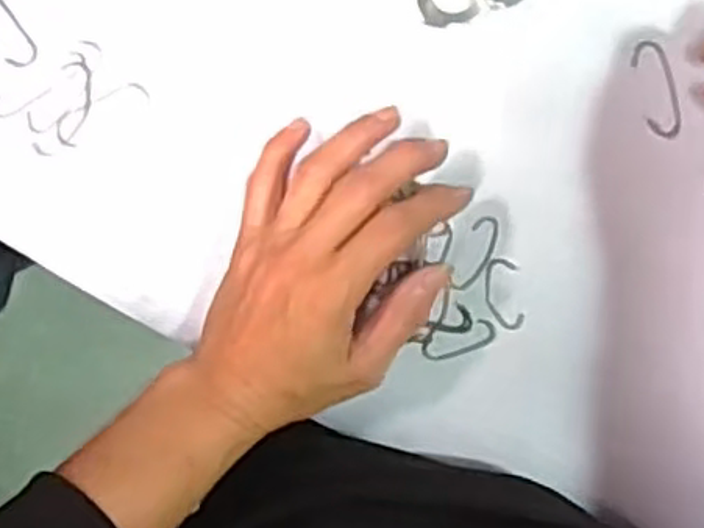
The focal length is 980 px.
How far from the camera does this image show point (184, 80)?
1.482 ft

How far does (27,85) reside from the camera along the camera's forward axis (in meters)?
0.456

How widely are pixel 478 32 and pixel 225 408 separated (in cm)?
19.6

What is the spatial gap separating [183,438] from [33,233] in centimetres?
13.4

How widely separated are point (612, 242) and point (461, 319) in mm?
75

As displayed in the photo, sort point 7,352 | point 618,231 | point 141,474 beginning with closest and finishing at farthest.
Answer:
point 141,474 < point 618,231 < point 7,352

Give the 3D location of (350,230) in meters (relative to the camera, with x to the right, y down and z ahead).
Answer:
(-0.001, -0.014, 0.404)

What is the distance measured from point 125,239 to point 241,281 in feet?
0.264

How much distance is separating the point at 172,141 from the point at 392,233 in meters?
0.122

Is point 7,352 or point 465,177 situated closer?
point 465,177

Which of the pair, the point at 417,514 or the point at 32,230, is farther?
the point at 32,230

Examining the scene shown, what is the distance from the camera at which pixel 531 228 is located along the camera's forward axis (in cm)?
44.2

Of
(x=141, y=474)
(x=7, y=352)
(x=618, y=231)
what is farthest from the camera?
(x=7, y=352)

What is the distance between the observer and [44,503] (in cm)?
38.2

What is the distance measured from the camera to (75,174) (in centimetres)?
45.9

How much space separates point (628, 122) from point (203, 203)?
0.196 meters

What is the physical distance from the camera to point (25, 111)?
45.7 cm

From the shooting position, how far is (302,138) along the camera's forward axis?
0.440 m

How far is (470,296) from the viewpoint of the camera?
44.6 cm

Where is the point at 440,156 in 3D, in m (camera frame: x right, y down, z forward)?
(0.038, -0.046, 0.419)

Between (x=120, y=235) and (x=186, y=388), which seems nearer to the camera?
(x=186, y=388)

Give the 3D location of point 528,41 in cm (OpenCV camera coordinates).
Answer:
(7.7, -9.7, 42.9)

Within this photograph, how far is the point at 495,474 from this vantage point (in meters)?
0.445
